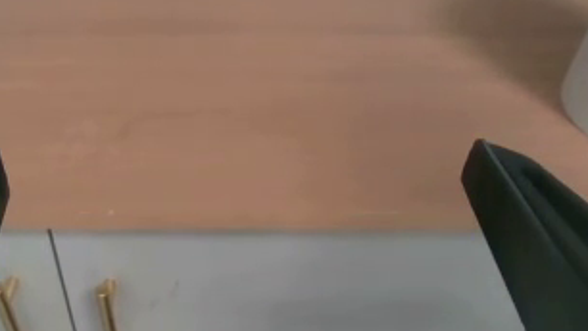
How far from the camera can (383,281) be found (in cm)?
48.8

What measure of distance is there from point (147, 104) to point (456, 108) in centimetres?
24.8

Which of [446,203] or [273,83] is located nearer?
[446,203]

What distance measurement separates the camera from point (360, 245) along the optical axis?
45.3cm

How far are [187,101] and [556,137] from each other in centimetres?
28.4

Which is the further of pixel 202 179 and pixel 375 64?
pixel 375 64

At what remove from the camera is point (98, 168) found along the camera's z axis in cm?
42.5

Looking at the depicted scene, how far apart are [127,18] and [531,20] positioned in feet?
1.308

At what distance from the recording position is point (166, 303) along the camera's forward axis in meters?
0.475

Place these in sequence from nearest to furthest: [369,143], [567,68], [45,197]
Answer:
[45,197]
[369,143]
[567,68]

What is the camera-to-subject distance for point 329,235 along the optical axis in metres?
0.437

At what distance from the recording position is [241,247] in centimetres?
43.6

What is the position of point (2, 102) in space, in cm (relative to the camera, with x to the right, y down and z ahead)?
(-23.5, -5.1, 47.5)

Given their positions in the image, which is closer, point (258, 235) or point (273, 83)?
point (258, 235)

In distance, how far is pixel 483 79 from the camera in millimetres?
571

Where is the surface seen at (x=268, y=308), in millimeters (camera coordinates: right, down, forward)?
(-23, 115, 497)

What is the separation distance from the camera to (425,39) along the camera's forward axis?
24.34 inches

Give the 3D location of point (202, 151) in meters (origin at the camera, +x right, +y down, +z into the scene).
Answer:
(-0.068, -0.010, 0.454)

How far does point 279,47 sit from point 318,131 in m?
0.129

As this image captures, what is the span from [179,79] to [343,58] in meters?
0.150

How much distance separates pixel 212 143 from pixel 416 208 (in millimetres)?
150

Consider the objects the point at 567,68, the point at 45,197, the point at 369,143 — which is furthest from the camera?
the point at 567,68

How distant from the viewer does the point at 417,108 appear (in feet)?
1.719
